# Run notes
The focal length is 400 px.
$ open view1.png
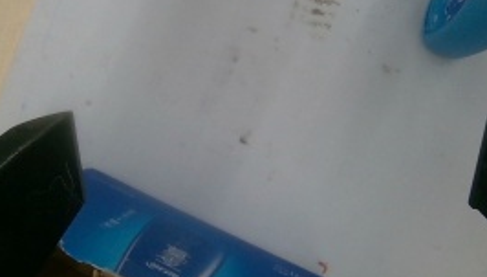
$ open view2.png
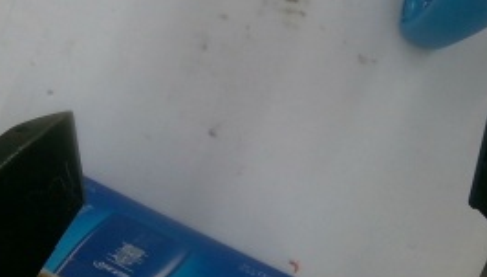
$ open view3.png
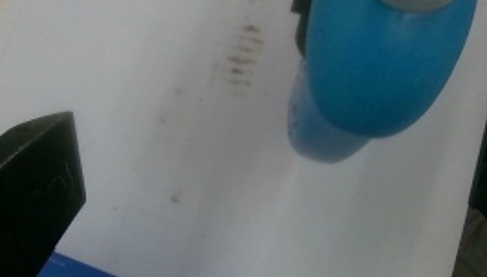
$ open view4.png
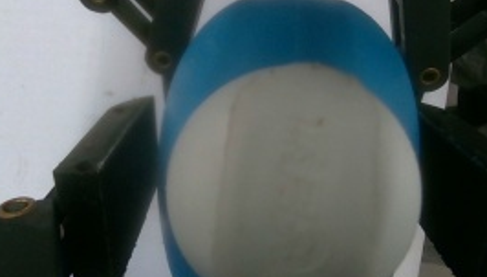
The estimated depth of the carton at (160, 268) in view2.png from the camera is 10.2 inches.
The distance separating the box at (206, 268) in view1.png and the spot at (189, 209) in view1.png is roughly 4.0 inches.
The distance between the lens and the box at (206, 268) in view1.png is 11.1 inches.
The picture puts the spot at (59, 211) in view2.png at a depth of 3.3 inches.
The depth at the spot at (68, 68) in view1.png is 15.0 inches.
